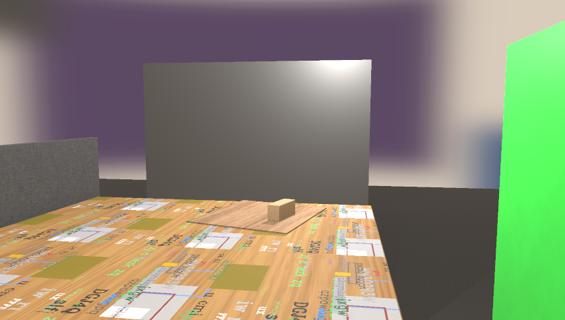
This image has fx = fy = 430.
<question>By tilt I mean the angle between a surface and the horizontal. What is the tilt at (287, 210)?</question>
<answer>90°</answer>
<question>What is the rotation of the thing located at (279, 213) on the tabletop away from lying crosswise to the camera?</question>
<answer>62°</answer>
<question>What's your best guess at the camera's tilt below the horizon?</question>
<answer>6°</answer>
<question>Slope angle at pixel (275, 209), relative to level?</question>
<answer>90°</answer>
